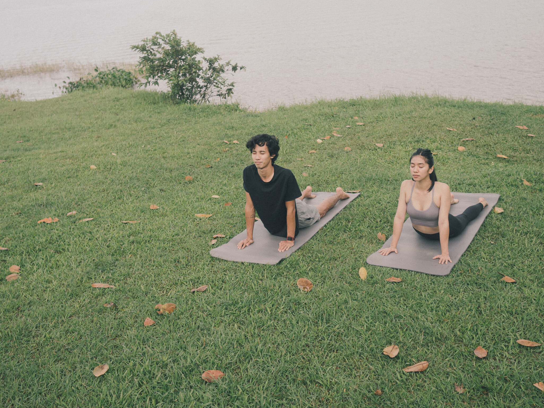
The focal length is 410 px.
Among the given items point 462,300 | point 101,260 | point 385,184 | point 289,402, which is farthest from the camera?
point 385,184

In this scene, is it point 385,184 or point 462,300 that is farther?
point 385,184

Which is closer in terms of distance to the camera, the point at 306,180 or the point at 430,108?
the point at 306,180

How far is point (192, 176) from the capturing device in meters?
6.48

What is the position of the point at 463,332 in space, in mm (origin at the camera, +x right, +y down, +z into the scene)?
(1371, 917, 2870)

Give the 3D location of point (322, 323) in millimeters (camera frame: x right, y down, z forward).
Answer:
(383, 909, 3107)

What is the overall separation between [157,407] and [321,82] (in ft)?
49.1

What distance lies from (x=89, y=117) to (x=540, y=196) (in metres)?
9.60

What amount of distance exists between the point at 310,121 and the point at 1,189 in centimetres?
572

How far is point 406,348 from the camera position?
2.77 metres

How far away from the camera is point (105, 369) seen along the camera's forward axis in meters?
2.82

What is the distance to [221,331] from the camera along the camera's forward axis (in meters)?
3.10

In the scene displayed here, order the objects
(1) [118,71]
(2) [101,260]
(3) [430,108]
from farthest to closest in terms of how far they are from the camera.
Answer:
(1) [118,71], (3) [430,108], (2) [101,260]

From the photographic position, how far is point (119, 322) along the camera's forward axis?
3292 millimetres

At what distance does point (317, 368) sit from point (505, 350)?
1.26 m

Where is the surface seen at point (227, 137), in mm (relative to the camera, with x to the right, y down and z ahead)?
(-890, -1344, 8313)

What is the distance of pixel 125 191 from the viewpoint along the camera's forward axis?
5979mm

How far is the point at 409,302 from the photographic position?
321 centimetres

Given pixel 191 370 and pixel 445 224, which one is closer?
pixel 191 370

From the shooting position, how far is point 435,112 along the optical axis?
840 cm

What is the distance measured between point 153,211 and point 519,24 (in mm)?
26056

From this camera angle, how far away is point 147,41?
1077 cm

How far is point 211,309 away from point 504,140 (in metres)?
5.89
